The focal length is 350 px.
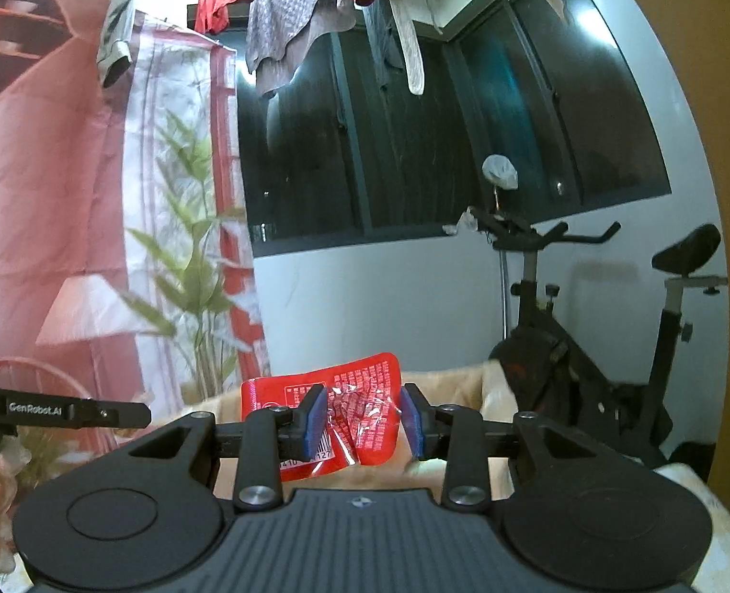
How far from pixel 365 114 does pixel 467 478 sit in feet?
5.86

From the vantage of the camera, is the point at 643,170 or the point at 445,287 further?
the point at 445,287

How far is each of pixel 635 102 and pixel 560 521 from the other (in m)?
1.50

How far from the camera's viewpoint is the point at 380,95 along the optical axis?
1.66 metres

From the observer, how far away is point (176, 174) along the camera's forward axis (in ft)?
2.43

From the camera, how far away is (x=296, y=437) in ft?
0.29

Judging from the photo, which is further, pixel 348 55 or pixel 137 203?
pixel 348 55

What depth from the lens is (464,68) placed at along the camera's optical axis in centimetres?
176.5

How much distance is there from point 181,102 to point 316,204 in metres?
0.81

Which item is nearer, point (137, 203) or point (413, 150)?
point (137, 203)

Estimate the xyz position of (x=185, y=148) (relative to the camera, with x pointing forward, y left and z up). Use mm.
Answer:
(763, 449, 376)

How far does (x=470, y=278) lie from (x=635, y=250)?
76.2 cm

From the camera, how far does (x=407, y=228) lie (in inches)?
62.33

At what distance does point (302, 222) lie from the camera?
1.46 meters

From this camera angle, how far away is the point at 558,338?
3.629ft

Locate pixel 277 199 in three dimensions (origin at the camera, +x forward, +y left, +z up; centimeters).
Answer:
(142.8, 36.6, 40.9)

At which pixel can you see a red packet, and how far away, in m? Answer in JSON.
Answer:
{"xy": [354, 415], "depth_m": 0.133}

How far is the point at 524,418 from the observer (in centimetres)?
8.3
